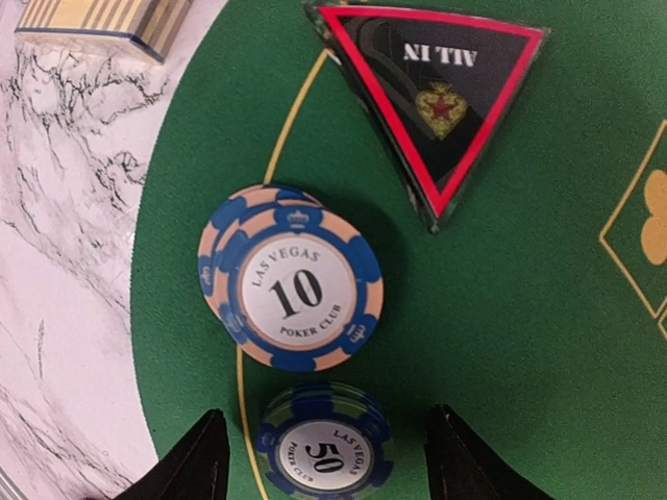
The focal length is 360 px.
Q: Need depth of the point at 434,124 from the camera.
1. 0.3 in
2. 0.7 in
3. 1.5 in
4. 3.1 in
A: 4
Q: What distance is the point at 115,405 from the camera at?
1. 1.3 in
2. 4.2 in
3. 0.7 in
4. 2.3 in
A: 2
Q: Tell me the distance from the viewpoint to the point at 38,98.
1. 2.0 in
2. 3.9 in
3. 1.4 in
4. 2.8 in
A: 2
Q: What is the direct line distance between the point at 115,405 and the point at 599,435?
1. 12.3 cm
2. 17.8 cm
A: 2
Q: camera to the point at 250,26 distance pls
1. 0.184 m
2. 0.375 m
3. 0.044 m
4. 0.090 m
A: 4
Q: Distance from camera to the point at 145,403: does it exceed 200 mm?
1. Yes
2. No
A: 2
